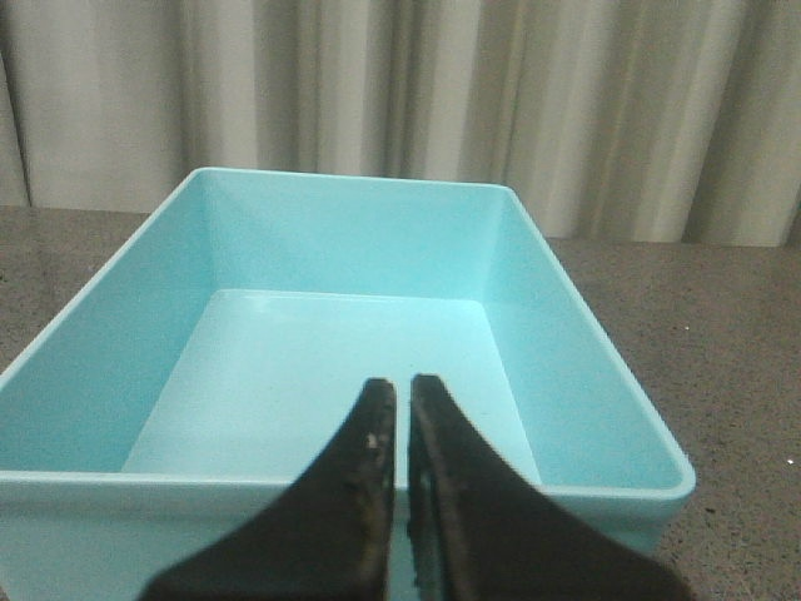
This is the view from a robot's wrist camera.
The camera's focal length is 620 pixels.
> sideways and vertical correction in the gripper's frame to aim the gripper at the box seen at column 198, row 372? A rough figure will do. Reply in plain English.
Aligning the claw with the box seen at column 198, row 372 in the gripper's own frame takes 126 mm left and 124 mm down.
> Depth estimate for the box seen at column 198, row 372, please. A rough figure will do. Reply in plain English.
The range from the camera to the box seen at column 198, row 372 is 395 mm.
